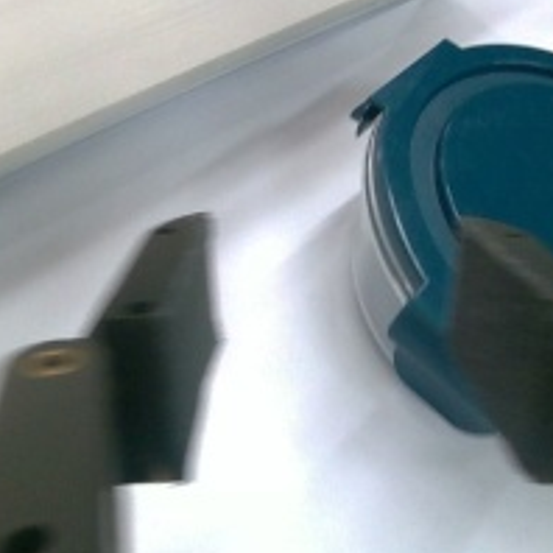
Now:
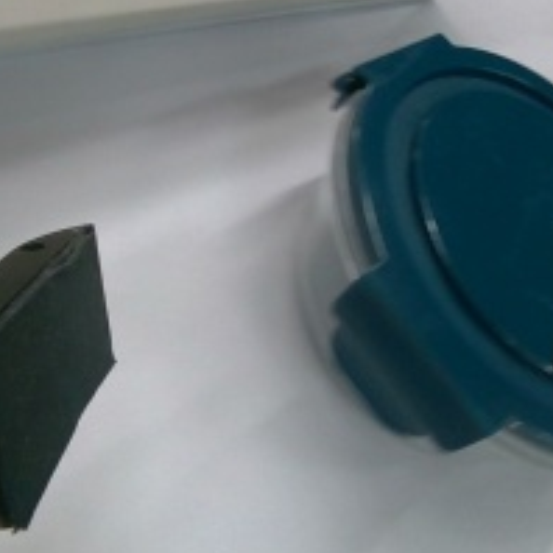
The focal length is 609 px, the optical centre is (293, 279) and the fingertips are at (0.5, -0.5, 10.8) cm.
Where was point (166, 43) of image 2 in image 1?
[195, 100]
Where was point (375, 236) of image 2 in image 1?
[413, 257]
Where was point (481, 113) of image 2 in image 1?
[500, 108]
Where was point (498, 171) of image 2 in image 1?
[528, 164]
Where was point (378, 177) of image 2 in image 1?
[408, 199]
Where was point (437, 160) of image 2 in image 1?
[461, 168]
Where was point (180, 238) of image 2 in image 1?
[243, 281]
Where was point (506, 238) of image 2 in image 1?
[547, 229]
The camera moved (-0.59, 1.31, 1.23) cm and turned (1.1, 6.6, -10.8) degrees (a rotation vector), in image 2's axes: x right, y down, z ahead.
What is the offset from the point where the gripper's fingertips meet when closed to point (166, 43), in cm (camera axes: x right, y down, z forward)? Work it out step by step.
Same point in image 1: (195, 100)
Lens distortion: small
With the camera's turn undone = (195, 100) rotated by (-1.1, -6.6, 10.8) degrees = (158, 87)
Parallax in y = 87 - 43 = 44 px
Pixels from centre = 87 - 279 = -192 px
Depth = (focal length * move down - pixels from centre * move ahead) / parallax = (609 * 1.31 - (-192) * 1.23) / 44 = (797.79 - (-236.16)) / 44 = 1033.95 / 44 = 23.5 cm
Right of the camera = (x - centre x) * depth / focal length = (166 - 293) * 23.5 / 609 = -4.9 cm
Down from the camera = (y - centre y) * depth / focal length = (43 - 279) * 23.5 / 609 = -9.1 cm
From the fingertips = (right, down, depth) - fingertips = (-4.9, -9.1, 23.5) - (0.5, -0.5, 10.8) = (-5.4, -8.6, 12.7) cm
Between the fingers? no
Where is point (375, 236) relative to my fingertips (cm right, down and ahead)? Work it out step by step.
Same point in image 1: (413, 257)
Lens distortion: small
With the camera's turn undone = (413, 257) rotated by (-1.1, -6.6, 10.8) degrees = (343, 285)
Parallax in y = 285 - 236 = 49 px
Pixels from centre = 285 - 279 = 6 px
Depth = (focal length * move down - pixels from centre * move ahead) / parallax = (609 * 1.31 - 6 * 1.23) / 49 = (797.79 - 7.38) / 49 = 790.41 / 49 = 16.1 cm
Right of the camera = (x - centre x) * depth / focal length = (375 - 293) * 16.1 / 609 = 2.2 cm
Down from the camera = (y - centre y) * depth / focal length = (236 - 279) * 16.1 / 609 = -1.1 cm
From the fingertips = (right, down, depth) - fingertips = (2.2, -1.1, 16.1) - (0.5, -0.5, 10.8) = (1.7, -0.6, 5.3) cm
Between the fingers? no
